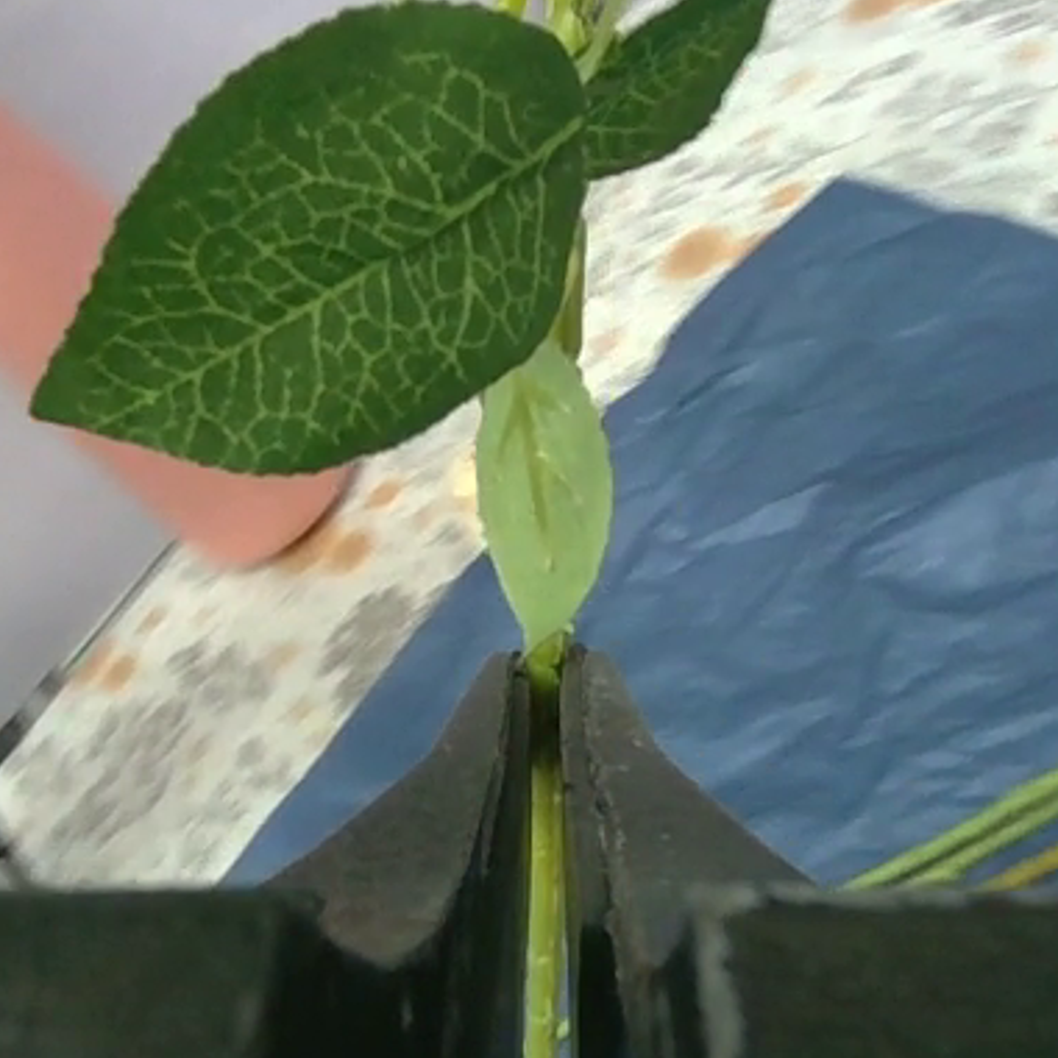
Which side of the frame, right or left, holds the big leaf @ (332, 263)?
left
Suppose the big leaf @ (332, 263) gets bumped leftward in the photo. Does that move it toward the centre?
no
